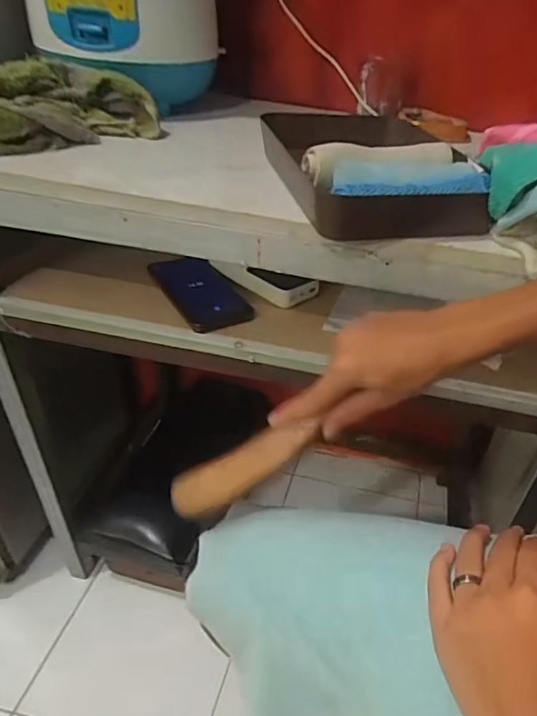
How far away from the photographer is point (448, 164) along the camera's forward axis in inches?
19.81

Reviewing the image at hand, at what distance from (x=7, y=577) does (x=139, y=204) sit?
827 millimetres

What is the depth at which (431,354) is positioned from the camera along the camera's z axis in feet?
1.22

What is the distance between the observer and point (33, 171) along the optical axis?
55.8cm

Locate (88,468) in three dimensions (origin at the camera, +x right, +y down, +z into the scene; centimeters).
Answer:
(-36.5, 24.0, 111.2)

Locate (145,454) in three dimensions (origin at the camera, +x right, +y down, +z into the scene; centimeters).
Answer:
(-26.4, 22.6, 117.8)

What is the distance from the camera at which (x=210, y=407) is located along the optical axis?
1.21m

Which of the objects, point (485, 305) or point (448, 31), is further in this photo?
point (448, 31)

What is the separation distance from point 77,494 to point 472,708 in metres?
0.97

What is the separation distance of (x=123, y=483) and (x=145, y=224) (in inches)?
30.09

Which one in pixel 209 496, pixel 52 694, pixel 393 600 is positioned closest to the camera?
pixel 393 600

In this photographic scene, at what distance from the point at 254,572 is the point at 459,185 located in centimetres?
36.5

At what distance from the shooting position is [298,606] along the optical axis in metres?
0.37

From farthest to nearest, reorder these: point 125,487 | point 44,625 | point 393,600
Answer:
point 125,487
point 44,625
point 393,600

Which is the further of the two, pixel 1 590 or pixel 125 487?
pixel 125 487

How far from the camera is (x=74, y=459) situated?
1097mm

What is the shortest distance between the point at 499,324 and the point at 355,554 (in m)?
0.20

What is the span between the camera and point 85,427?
1.11 m

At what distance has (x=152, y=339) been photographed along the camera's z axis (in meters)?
0.62

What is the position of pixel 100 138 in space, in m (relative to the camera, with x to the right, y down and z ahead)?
(-0.185, -0.243, 0.640)

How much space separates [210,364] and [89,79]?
1.216 ft

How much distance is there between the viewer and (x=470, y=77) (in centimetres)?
110.3

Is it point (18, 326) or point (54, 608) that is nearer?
point (18, 326)
